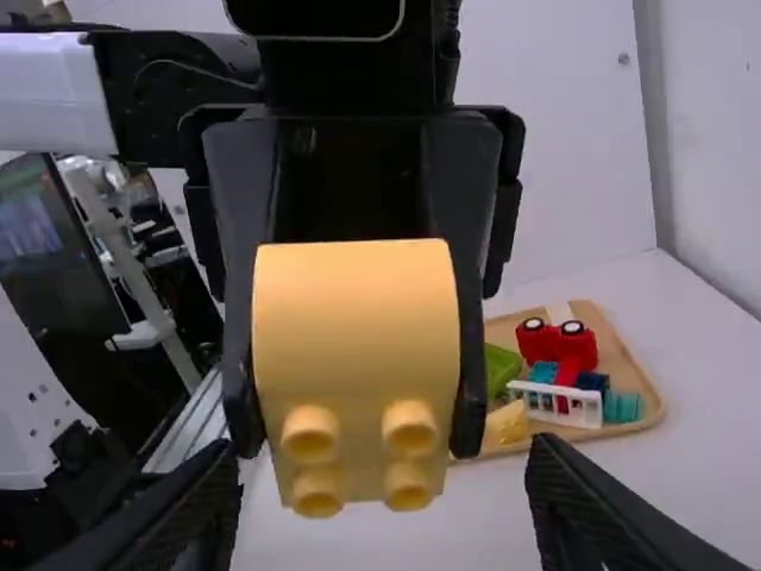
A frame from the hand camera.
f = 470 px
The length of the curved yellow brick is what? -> Roughly 0.047 meters at its longest.
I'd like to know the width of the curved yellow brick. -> I'd put it at 0.032 meters.
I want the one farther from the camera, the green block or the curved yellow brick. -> The green block is further away.
